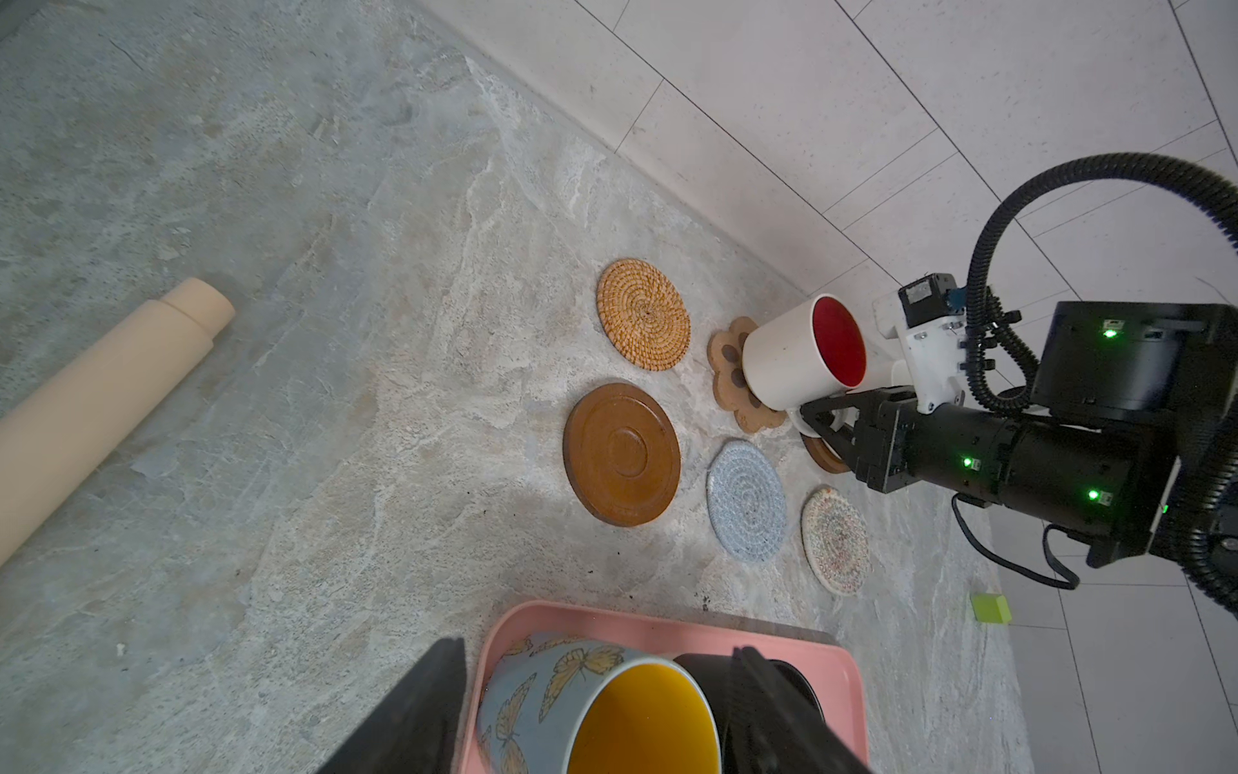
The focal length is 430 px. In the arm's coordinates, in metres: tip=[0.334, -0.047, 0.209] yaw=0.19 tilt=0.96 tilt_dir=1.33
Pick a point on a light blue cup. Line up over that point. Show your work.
Light blue cup: at (587, 705)
Where the gripper would land: (416, 619)
Offset right in the picture ≈ 0.050 m
Offset up in the picture ≈ -0.027 m
Picture right, in the arm's axes = (cos(yaw), sin(yaw)) = (cos(0.19), sin(0.19)) = (0.982, 0.189)
Picture up, in the arm's axes = (-sin(yaw), cos(yaw)) = (-0.189, 0.982)
Move = offset right × picture right + offset up × picture up = 0.050 × (0.982, 0.189) + (-0.027) × (-0.189, 0.982) = (0.054, -0.017) m
Target = tip + move = (0.334, -0.047) + (0.054, -0.017) = (0.388, -0.064) m
Length of the move = √(0.054² + (-0.017)²) = 0.057 m
Already lined up (within 0.02 m)? 0.057 ≥ 0.02, so no
